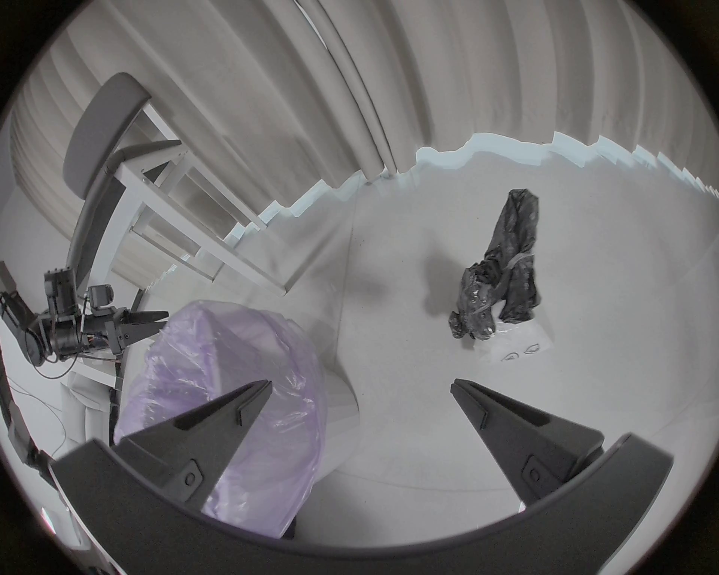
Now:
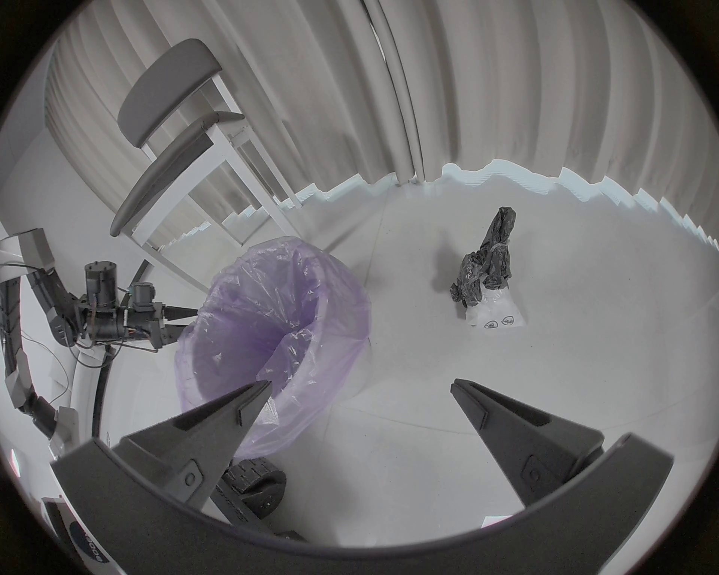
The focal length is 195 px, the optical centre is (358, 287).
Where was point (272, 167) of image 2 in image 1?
[225, 191]
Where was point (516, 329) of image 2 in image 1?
[540, 353]
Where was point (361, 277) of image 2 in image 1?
[336, 308]
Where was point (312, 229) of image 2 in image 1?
[276, 255]
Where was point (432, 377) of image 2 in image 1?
[439, 433]
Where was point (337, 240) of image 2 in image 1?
[305, 263]
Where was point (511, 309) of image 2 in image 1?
[537, 334]
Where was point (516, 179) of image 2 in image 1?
[504, 153]
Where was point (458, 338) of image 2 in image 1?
[467, 377]
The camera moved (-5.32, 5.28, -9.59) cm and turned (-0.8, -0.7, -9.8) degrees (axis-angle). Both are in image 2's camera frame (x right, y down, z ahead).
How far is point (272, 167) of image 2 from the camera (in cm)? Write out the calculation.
Match in image 1: (225, 191)
Lens distortion: too large to triangulate
Depth ≈ 62.0 cm
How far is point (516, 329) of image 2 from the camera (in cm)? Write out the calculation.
Match in image 1: (540, 353)
Lens distortion: too large to triangulate
Depth ≈ 29.8 cm
